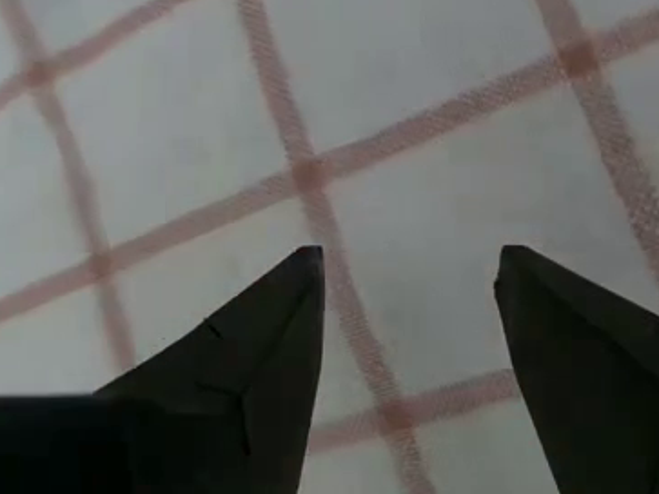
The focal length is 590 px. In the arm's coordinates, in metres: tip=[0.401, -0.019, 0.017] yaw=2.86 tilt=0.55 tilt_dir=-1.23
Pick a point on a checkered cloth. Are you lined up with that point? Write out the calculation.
Checkered cloth: at (169, 60)
Going straight down, the gripper lands at: (473, 259)
Gap right in the picture ≈ -0.093 m
Gap up in the picture ≈ 0.060 m
Picture right, in the arm's axes = (cos(yaw), sin(yaw)) = (cos(2.86), sin(2.86)) = (-0.961, 0.278)
Picture up, in the arm's axes = (-sin(yaw), cos(yaw)) = (-0.278, -0.961)
Move = gap right × picture right + gap up × picture up = -0.093 × (-0.961, 0.278) + 0.060 × (-0.278, -0.961) = (0.073, -0.084) m
Goal = tip + move = (0.401, -0.019) + (0.073, -0.084) = (0.474, -0.103) m
Length of the move = √(0.073² + (-0.084)²) = 0.111 m
Lined up (within 0.02 m)? 0.111 ≥ 0.02, so no
